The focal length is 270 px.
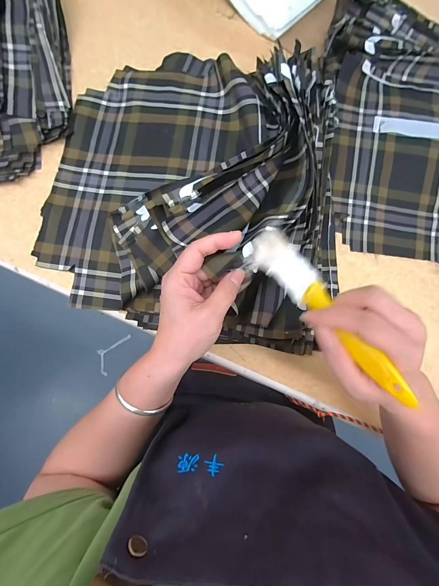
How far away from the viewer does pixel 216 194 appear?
0.32 meters

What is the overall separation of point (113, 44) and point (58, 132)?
16.9 centimetres

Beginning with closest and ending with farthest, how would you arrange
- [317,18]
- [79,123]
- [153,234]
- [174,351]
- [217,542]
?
[217,542] < [174,351] < [153,234] < [79,123] < [317,18]

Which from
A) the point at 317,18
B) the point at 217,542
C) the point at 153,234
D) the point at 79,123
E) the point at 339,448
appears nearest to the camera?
the point at 217,542

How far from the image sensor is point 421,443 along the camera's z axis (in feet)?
0.80

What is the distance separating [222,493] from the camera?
0.20 meters

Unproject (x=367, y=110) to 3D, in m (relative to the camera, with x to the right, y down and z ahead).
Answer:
(0.226, -0.278, 0.414)

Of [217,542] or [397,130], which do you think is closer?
[217,542]

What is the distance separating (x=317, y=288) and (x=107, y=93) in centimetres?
41.3

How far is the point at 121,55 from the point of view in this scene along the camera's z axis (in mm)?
406

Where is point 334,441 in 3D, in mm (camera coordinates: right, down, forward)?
(119, 154, 281)

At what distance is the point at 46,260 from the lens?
13.58 inches

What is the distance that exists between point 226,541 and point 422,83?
62.5 centimetres

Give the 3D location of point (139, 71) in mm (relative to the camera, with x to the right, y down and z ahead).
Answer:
(-118, -327, 400)

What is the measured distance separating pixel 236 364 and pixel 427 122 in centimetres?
46.3

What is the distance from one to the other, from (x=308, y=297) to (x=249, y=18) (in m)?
0.48

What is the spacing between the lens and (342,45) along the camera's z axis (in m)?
0.38

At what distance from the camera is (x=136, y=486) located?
18.7 centimetres

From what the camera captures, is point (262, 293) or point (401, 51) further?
point (401, 51)

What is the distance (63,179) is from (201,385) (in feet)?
1.11

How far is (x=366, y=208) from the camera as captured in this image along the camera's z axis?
16.23 inches

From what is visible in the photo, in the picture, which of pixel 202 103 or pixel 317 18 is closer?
pixel 202 103

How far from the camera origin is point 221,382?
1.263 ft
